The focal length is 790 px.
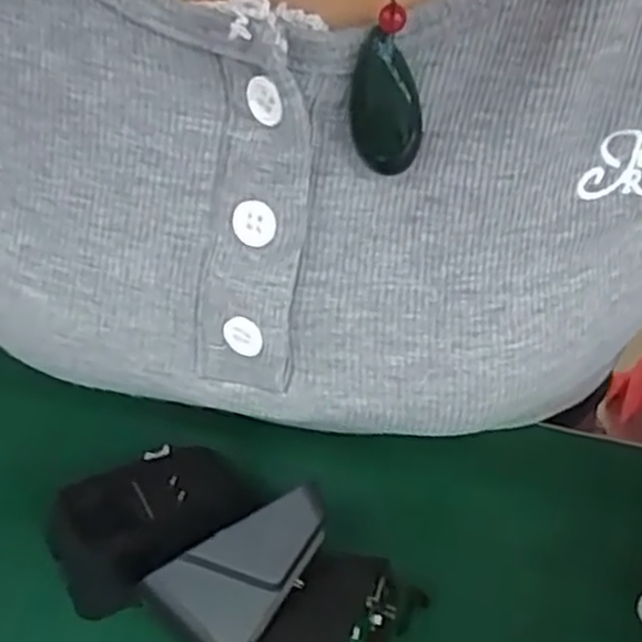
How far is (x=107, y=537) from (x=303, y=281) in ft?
0.40

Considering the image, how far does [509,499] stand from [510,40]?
0.21 m

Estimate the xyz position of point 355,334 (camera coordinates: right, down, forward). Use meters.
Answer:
(0.009, 0.004, 0.211)

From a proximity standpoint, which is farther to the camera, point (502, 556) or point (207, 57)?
point (502, 556)

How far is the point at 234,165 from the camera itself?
19.4 cm

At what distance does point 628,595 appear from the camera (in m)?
0.29

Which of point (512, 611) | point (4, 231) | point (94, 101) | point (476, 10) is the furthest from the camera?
point (512, 611)

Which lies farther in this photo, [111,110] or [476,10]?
[111,110]

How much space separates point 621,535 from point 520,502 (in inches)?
1.63

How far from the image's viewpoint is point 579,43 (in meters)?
0.17

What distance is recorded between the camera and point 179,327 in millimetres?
216

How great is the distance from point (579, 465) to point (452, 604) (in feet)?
0.26

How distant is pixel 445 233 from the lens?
19.6 cm

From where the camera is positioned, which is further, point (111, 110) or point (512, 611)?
point (512, 611)

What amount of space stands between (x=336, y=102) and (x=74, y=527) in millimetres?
167

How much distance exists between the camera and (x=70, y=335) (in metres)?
0.22

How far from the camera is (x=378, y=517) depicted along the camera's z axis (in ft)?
1.06

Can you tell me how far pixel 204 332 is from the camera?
0.21 m

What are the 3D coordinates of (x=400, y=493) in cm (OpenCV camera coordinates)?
(3.4, 7.3, 33.0)

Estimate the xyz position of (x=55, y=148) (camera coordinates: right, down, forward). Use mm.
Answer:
(-65, -42, 199)

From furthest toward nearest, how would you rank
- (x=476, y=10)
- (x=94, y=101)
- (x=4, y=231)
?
(x=4, y=231)
(x=94, y=101)
(x=476, y=10)

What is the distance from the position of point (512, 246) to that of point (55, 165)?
116mm

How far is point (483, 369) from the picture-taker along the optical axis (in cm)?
21.2
